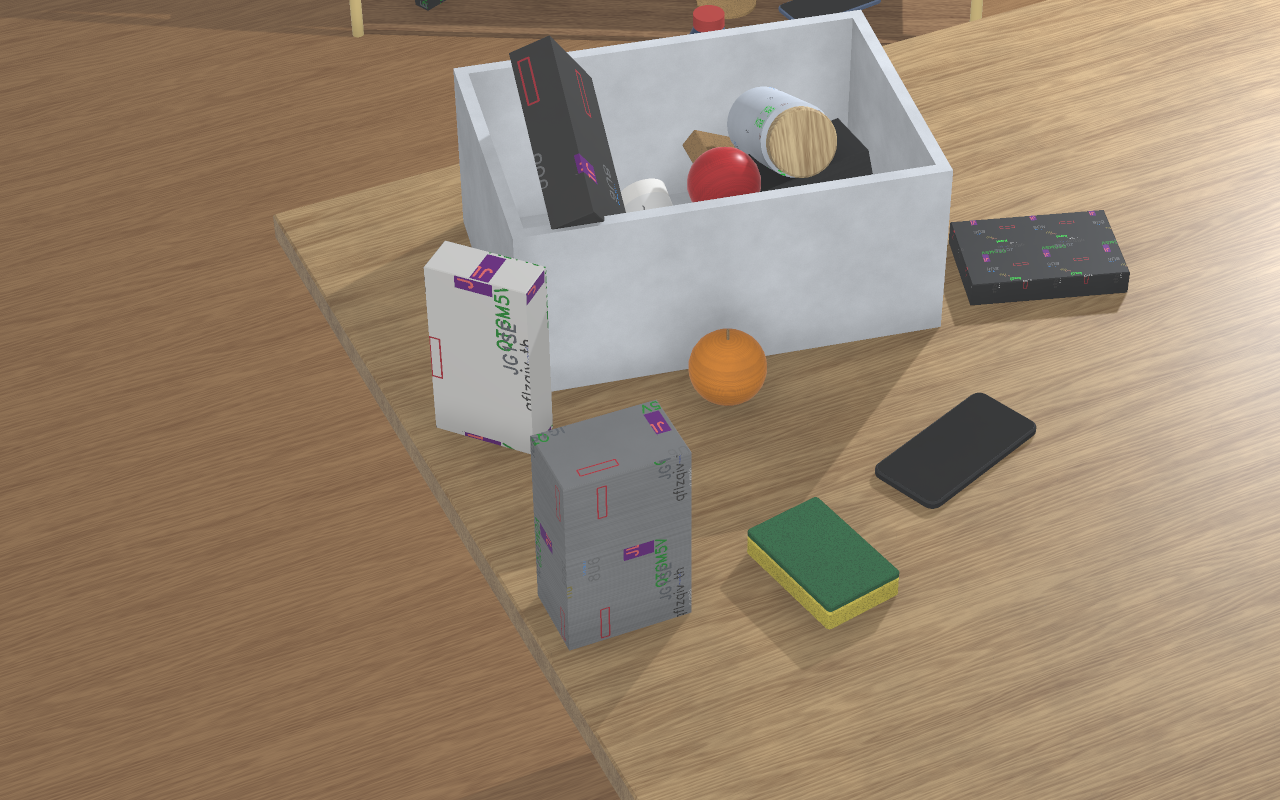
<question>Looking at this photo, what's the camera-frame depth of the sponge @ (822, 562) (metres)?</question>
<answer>2.12</answer>
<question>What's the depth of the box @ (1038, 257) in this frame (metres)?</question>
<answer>2.42</answer>
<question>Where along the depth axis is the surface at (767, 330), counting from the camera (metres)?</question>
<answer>2.34</answer>
